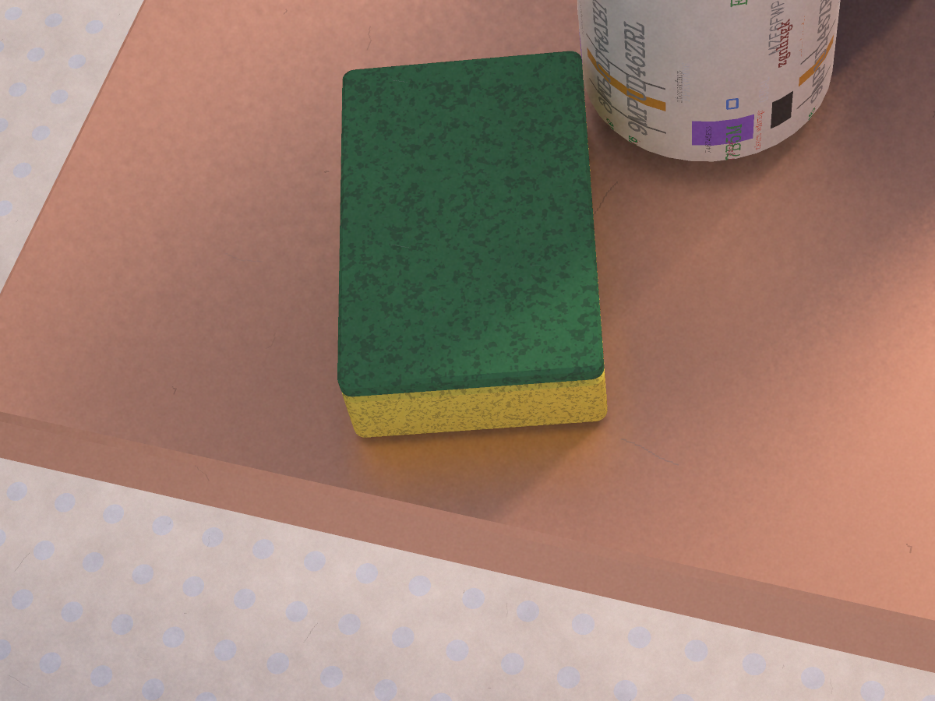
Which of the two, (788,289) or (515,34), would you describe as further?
(515,34)

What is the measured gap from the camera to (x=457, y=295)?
44.9 centimetres

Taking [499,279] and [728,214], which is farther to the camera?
[728,214]

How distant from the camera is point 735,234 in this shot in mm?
485

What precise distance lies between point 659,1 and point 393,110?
83mm

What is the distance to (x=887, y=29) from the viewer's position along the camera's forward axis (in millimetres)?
515

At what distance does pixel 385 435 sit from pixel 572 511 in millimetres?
53

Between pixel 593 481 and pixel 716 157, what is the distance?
0.102m

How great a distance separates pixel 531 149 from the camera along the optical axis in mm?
470

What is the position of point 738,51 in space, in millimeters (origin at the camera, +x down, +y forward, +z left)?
(-76, 451, -69)

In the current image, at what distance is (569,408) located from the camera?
1.479 feet

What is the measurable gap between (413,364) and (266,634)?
3.210ft

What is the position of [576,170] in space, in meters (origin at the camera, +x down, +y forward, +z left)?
(-0.047, 0.465, -0.029)

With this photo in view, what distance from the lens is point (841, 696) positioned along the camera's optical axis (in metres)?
1.309

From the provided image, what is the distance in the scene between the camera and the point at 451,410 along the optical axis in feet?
1.477

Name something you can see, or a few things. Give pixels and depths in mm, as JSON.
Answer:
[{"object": "sponge", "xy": [467, 248], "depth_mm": 456}]

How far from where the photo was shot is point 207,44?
540mm
